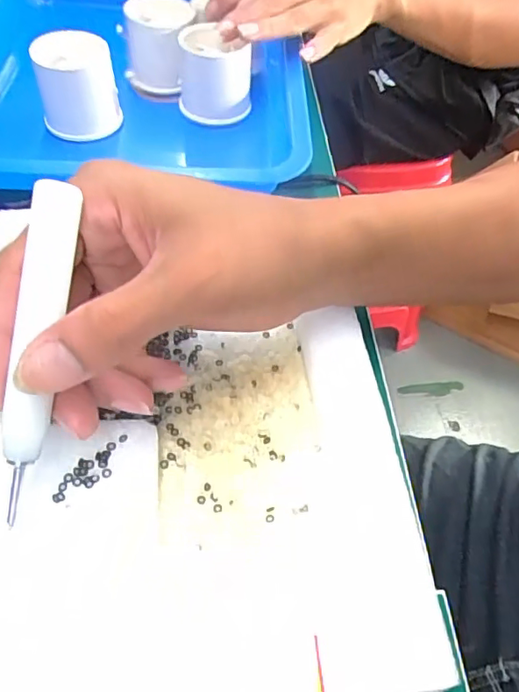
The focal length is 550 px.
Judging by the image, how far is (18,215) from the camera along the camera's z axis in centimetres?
30.0

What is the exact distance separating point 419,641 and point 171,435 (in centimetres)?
12.5

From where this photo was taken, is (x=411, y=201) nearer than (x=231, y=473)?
No

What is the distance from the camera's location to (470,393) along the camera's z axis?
1.179 meters

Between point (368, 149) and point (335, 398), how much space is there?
2.300 ft

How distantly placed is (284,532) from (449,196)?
18.2 centimetres

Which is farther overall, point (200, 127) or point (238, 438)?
point (200, 127)

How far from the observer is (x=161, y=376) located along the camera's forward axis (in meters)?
0.223

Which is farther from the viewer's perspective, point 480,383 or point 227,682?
point 480,383

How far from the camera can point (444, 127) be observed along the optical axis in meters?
0.872

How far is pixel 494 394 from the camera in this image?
1.184m

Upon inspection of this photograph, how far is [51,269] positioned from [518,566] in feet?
1.225

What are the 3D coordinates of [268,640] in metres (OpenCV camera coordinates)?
(0.003, 0.103, 0.191)

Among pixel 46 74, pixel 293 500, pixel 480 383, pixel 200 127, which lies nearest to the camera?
pixel 293 500

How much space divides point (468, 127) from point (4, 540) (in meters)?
0.913

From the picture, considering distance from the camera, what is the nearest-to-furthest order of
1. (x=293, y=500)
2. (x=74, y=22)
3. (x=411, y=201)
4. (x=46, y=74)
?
(x=293, y=500), (x=411, y=201), (x=46, y=74), (x=74, y=22)

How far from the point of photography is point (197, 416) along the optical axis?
9.75 inches

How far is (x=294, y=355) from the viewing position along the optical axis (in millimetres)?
274

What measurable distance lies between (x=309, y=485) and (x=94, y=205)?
0.460 feet

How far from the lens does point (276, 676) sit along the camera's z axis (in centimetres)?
18.2

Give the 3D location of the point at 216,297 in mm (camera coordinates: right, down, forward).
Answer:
(-14, -16, 185)

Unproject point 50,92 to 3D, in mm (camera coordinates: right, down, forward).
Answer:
(-141, -171, 370)

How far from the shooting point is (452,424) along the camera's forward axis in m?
1.119
